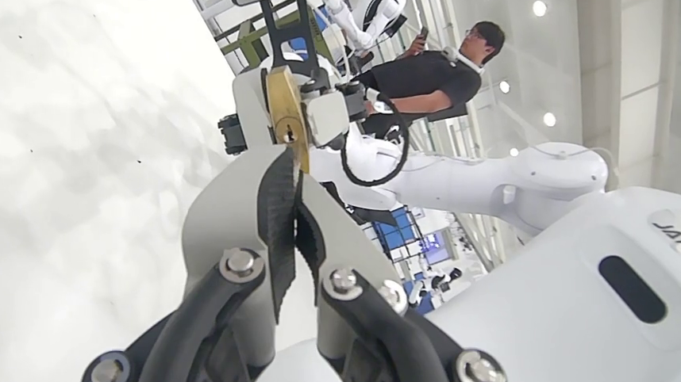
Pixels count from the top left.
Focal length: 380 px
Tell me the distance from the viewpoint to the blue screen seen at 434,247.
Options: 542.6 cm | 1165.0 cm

542.6 cm

